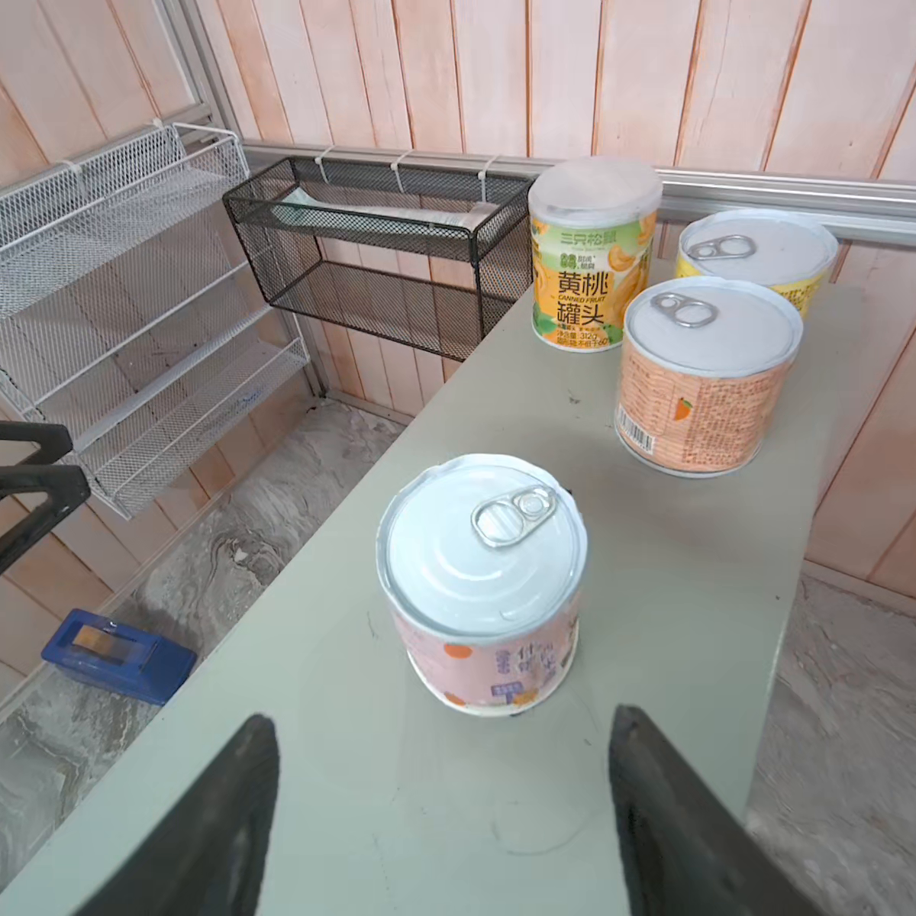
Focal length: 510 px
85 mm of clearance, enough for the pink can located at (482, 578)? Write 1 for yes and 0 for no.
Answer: 1
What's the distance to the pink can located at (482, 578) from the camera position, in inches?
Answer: 6.8 in from the camera.
